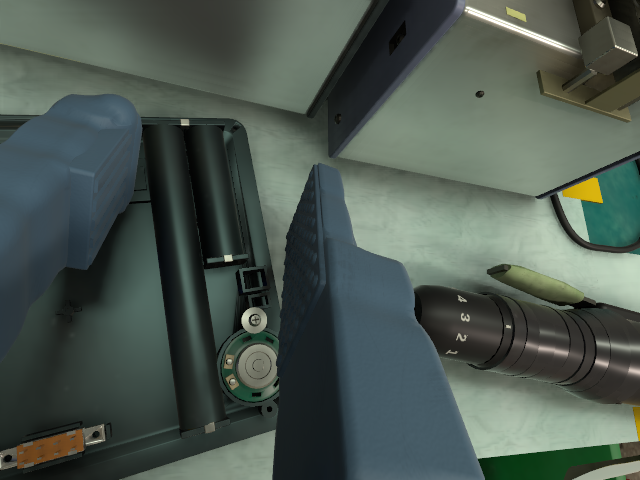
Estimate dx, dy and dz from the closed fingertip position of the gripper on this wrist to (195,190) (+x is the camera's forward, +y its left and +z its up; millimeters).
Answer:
(1, 38, 4)

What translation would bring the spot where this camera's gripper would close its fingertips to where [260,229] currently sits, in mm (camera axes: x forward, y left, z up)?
(10, 15, -11)

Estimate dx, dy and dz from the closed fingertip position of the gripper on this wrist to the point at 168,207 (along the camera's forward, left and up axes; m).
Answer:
(-0.009, 0.044, -0.003)

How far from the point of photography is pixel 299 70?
14.9 cm

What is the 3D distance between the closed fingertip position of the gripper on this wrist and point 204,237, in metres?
0.036

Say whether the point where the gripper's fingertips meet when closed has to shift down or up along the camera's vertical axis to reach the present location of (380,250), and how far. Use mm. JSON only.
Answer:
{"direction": "down", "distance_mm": 19}

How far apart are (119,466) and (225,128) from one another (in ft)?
0.400

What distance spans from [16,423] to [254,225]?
0.306 feet

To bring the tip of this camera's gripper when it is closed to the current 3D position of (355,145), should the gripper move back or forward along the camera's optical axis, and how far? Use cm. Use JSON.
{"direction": "forward", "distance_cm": 2.2}

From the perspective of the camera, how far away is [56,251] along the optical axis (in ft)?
0.287

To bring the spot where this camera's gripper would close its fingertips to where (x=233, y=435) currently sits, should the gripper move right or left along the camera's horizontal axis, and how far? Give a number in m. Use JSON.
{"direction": "left", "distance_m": 0.020}

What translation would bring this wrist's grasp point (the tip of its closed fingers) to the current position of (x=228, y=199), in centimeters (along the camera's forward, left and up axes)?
(0.1, 2.5, 0.0)

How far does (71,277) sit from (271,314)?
0.218 ft

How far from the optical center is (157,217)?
5.33 inches

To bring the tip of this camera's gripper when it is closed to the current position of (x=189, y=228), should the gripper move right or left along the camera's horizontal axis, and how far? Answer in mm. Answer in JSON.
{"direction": "left", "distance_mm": 37}

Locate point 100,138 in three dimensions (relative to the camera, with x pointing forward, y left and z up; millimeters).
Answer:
(99, 55, 26)

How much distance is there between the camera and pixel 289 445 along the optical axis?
7.2 centimetres

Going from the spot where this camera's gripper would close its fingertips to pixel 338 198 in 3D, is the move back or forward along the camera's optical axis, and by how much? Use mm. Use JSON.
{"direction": "back", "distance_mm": 28}

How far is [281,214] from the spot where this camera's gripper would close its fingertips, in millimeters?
21

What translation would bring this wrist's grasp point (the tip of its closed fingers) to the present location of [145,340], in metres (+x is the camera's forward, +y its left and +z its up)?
(-0.014, 0.049, -0.048)
